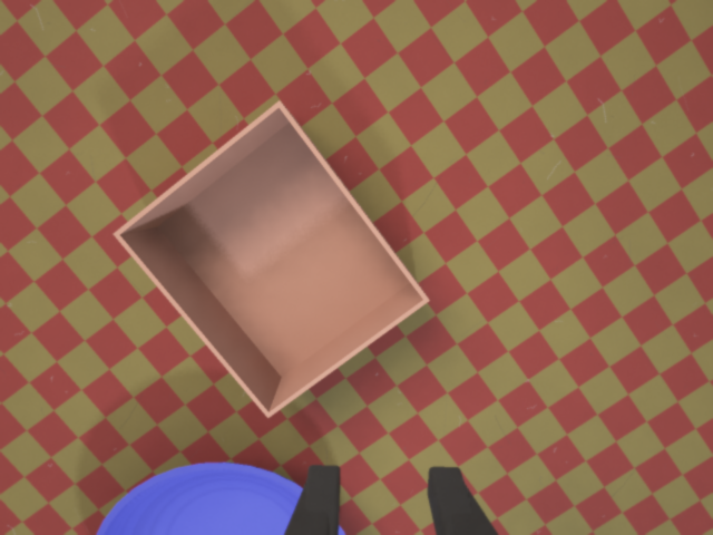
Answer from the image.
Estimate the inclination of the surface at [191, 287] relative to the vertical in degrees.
0

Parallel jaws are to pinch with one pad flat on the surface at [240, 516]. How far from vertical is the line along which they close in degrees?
0

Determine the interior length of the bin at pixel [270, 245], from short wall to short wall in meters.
0.093

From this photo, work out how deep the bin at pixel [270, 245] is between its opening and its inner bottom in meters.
0.038

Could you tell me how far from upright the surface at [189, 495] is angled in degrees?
64

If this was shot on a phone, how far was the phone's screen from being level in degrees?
9

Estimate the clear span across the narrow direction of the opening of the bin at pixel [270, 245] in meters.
0.079

